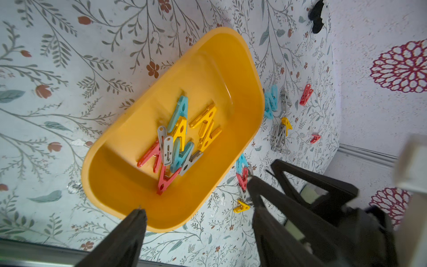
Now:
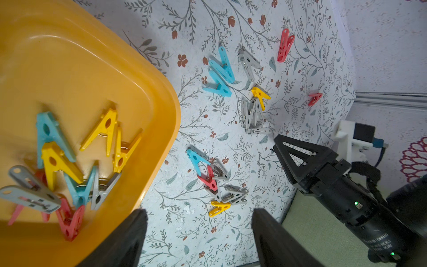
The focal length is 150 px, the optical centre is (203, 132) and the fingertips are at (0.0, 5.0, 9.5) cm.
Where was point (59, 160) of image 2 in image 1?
[184, 129]
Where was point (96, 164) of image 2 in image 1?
[191, 141]
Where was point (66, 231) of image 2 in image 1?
[161, 185]
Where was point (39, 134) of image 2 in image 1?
[179, 109]
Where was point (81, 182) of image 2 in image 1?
[182, 150]
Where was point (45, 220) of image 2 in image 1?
[152, 172]
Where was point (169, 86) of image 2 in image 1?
[263, 99]
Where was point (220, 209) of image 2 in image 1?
[242, 208]
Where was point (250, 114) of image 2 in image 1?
[278, 136]
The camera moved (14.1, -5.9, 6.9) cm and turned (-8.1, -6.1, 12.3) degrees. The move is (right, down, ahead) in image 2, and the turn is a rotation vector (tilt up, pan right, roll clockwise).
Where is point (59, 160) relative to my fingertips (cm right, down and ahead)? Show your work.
Match in image 1: (184, 129)
Lens distortion: small
Corrected for the turn = (184, 129) rotated by (8.1, 6.1, -12.3) degrees = (197, 110)
Disparity in x = 197 - 59 = 138 px
Pixels from centre = 197 - 203 = -6 px
Depth = (focal length * move right - pixels from centre * move ahead) / disparity = (150 * 14.1 - (-6) * 6.9) / 138 = (2115 - (-41.4)) / 138 = 2156.4 / 138 = 15.6 cm
Right of the camera: about -15.0 cm
Down from the camera: about 2.7 cm
From the fingertips = (right, down, depth) - fingertips = (-15.0, 2.7, 15.6) - (0.0, 5.0, 9.5) = (-15.0, -2.3, 6.1) cm
If I closed now, would that point be between the fingertips? no
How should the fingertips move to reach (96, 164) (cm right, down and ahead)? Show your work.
Match in image 1: (191, 141)
Lens distortion: small
Corrected for the turn = (191, 141) rotated by (8.1, 6.1, -12.3) degrees = (207, 121)
Disparity in x = 207 - 96 = 111 px
Pixels from centre = 207 - 203 = 4 px
Depth = (focal length * move right - pixels from centre * move ahead) / disparity = (150 * 14.1 - 4 * 6.9) / 111 = (2115 - 27.6) / 111 = 2087.4 / 111 = 18.8 cm
Right of the camera: about -13.3 cm
Down from the camera: about 3.8 cm
From the fingertips = (right, down, depth) - fingertips = (-13.3, 3.8, 18.8) - (0.0, 5.0, 9.5) = (-13.3, -1.2, 9.3) cm
If I closed now, would that point be between the fingertips? no
